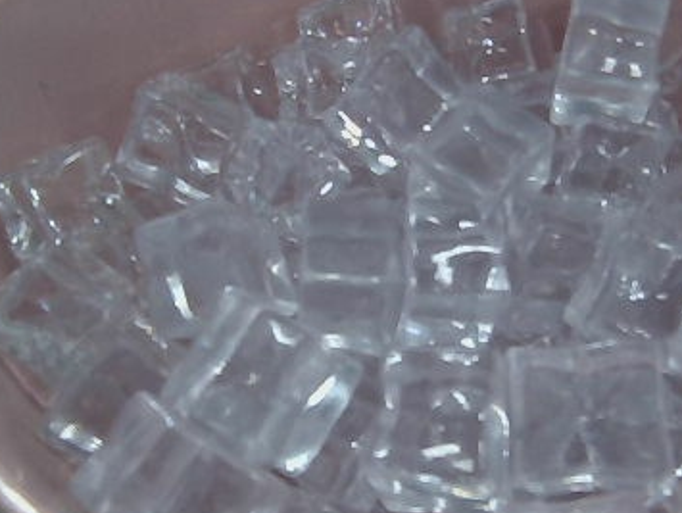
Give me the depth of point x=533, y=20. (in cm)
It's 23.1 centimetres away.

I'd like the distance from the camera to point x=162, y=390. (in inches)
Depth: 5.8 inches.

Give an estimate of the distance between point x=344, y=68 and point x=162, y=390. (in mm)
Roughly 103 millimetres.

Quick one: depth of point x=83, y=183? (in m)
It's about 0.180 metres away.

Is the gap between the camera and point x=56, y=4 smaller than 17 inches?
Yes.

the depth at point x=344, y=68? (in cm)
21.8 centimetres.

